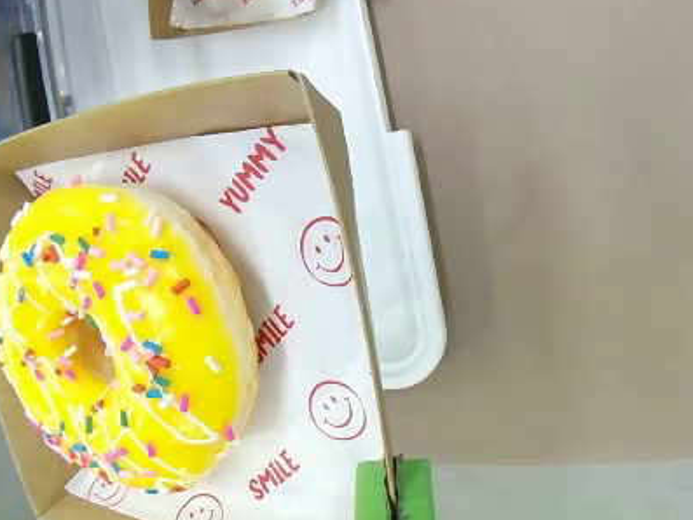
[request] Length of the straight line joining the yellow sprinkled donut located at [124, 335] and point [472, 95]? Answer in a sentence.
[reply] The direct distance between the yellow sprinkled donut located at [124, 335] and point [472, 95] works out to 0.318 meters.
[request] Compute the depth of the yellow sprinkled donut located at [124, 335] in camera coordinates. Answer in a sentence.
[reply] The yellow sprinkled donut located at [124, 335] is at a depth of 0.146 meters.
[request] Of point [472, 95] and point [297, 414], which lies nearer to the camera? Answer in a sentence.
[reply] Of point [472, 95] and point [297, 414], the camera is closer to point [297, 414].
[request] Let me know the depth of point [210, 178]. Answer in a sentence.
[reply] The estimated depth of point [210, 178] from the camera is 0.162 meters.
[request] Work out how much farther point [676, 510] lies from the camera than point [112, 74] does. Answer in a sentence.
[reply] Taking point [112, 74] as the reference, point [676, 510] is farther away by 0.458 meters.
